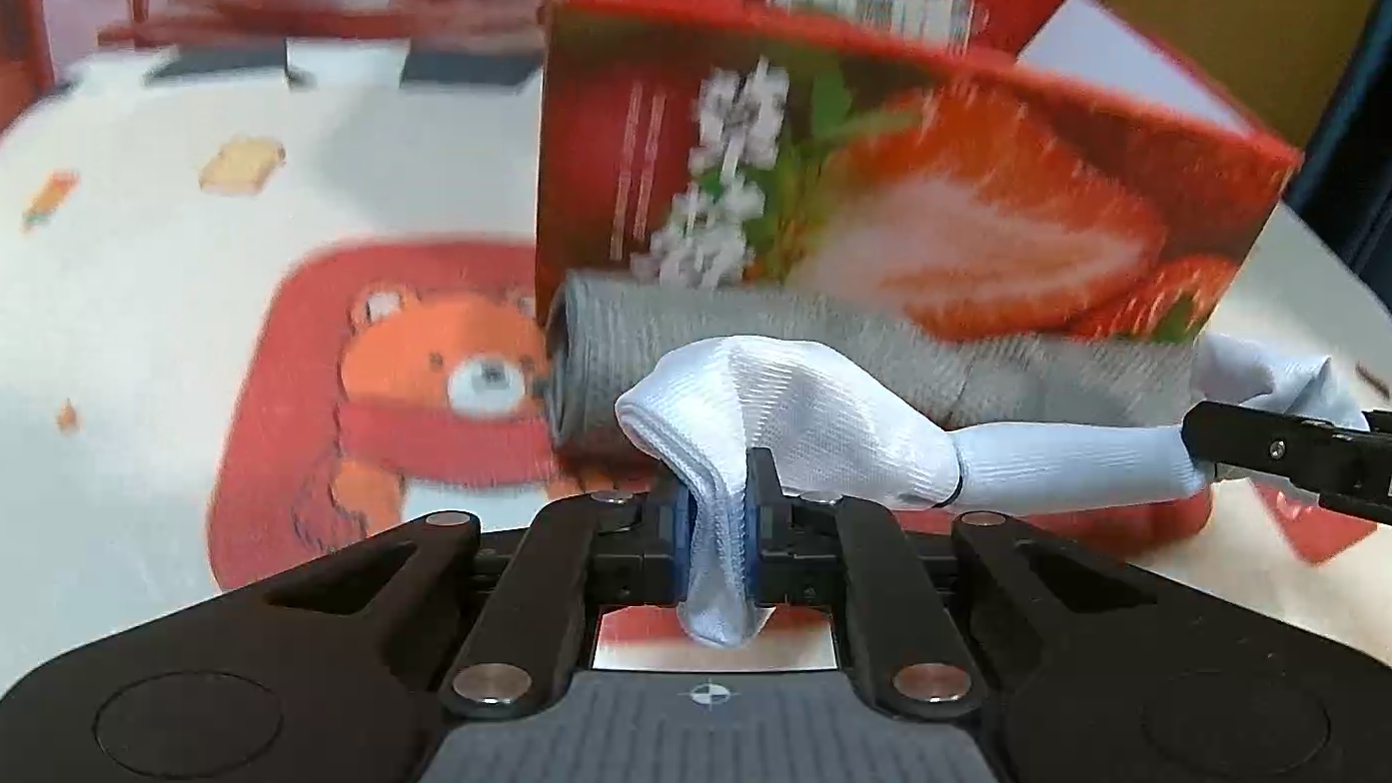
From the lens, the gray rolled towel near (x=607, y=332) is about twenty-two centimetres away.
